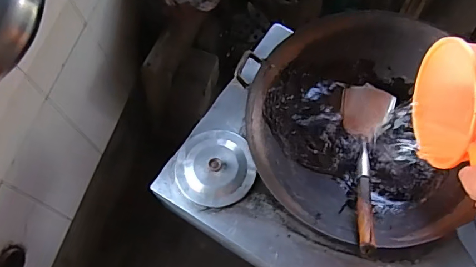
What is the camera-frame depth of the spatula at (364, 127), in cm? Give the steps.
Opposite edges: (385, 91), (362, 253)
Real span parallel to the image plane ≈ 28.3 cm
Apparent span = √((385 - 362)² + (253 - 91)²) = 164 px
Focal length ≈ 410 px
Distance = focal length × real span / apparent span = 410 × 28.3 / 164 = 70.8 cm
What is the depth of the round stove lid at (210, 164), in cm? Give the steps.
Opposite edges: (174, 169), (256, 169)
Real span parallel to the image plane ≈ 14.8 cm
Apparent span = 256 - 174 = 82 px
Distance = focal length × real span / apparent span = 410 × 14.8 / 82 = 74.0 cm
